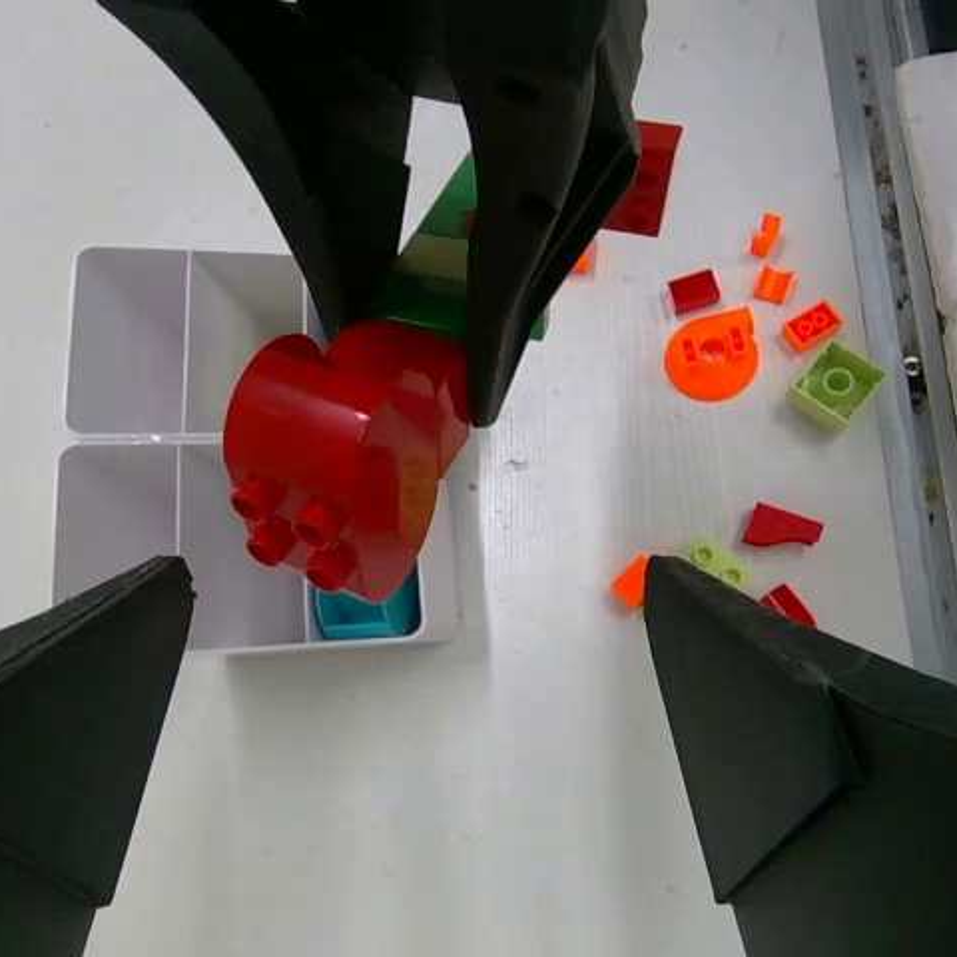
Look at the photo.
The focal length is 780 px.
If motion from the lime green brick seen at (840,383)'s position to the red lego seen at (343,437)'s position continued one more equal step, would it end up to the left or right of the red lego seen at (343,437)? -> left
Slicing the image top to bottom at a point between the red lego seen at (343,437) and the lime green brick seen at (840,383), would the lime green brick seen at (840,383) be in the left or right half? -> right
